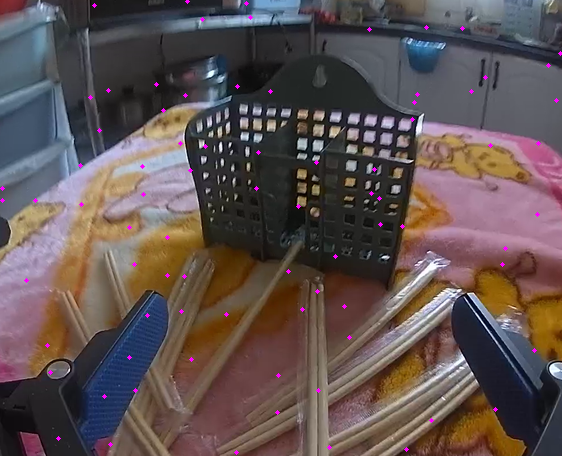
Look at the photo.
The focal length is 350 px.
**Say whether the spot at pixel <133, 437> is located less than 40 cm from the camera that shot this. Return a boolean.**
true

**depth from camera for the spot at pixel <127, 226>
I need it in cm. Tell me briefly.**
Close to 35.4 cm.

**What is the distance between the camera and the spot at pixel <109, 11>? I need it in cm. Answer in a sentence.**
The depth is 67.0 cm.

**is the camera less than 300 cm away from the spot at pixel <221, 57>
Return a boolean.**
true

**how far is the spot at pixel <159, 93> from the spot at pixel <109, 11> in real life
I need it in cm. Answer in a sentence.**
That's roughly 40.1 cm.

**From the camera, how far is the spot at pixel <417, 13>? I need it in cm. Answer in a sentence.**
It's about 161.9 cm away.

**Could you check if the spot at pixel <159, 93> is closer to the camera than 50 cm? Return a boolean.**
false

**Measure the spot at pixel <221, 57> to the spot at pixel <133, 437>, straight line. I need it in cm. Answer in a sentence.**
I'd say 128.0 cm.

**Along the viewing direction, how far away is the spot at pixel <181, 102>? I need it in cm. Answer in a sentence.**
It's 104.3 cm away.

